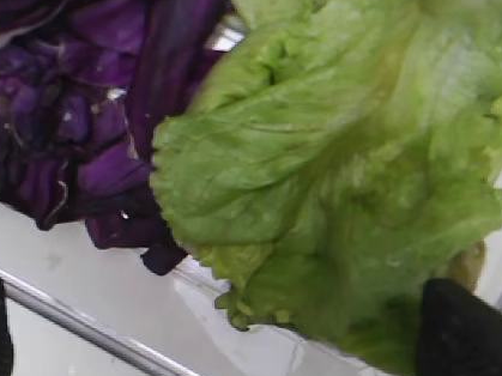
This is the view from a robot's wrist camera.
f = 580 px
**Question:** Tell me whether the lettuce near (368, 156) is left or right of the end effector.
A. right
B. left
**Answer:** A

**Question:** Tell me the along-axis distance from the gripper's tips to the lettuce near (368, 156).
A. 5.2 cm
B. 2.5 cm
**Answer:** A

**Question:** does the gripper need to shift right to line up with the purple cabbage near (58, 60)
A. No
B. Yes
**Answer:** A

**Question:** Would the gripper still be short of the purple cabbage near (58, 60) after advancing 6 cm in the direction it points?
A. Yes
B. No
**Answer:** A

